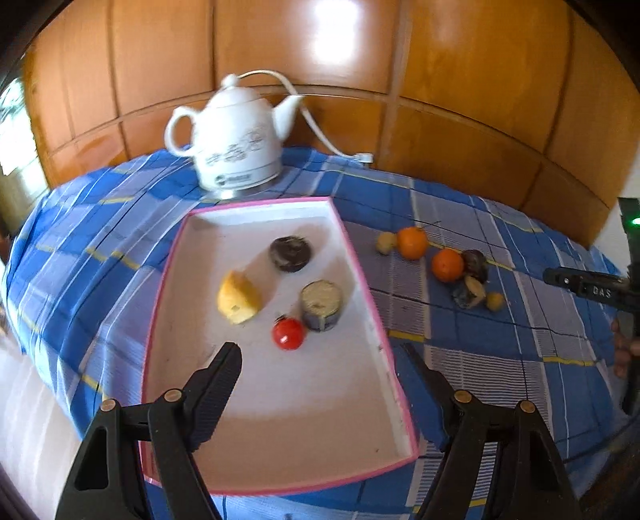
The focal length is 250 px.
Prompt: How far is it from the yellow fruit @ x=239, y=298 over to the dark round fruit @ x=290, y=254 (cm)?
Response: The distance is about 7.1 centimetres.

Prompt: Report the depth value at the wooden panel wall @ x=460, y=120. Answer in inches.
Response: It's roughly 14.1 inches from the lens.

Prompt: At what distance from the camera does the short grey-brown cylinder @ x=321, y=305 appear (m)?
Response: 0.197 metres, roughly.

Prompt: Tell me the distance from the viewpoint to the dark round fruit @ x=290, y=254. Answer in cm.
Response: Close to 24.3 centimetres.

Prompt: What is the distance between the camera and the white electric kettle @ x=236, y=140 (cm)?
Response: That's 29.8 centimetres.

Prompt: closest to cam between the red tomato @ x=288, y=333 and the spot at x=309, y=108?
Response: The red tomato @ x=288, y=333 is closer.

